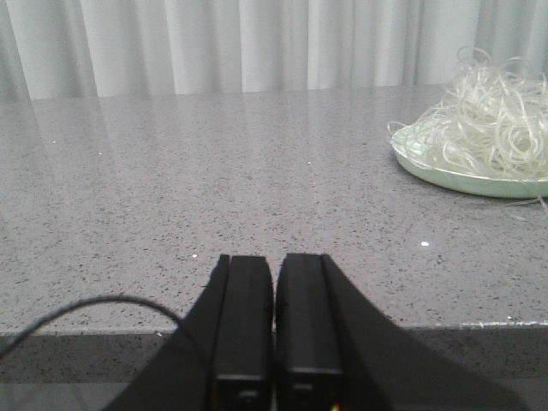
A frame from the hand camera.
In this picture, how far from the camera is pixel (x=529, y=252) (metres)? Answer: around 0.287m
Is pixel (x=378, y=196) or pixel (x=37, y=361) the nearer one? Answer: pixel (x=37, y=361)
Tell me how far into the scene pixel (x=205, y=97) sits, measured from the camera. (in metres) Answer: around 0.817m
